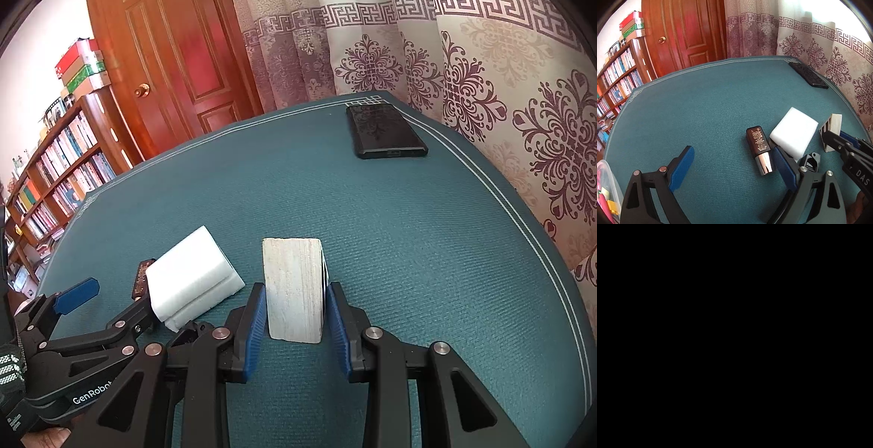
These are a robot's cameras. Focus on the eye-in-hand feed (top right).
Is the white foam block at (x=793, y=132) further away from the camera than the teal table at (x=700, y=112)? no
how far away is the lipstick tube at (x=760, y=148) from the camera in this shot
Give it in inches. about 4.3 in
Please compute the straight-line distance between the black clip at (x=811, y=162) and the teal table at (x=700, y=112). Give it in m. about 0.184 m
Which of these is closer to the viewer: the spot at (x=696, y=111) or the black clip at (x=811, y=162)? the black clip at (x=811, y=162)
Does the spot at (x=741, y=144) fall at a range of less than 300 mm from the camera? yes
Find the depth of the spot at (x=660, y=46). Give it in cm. about 64.7 cm
